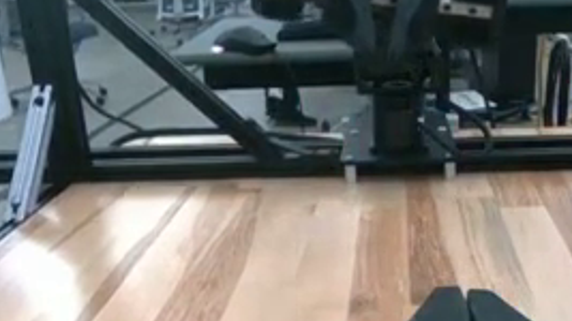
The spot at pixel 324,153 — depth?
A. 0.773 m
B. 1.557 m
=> A.
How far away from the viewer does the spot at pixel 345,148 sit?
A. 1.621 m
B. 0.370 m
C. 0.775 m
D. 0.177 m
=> C.
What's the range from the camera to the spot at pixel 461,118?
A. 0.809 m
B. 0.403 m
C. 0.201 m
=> A.
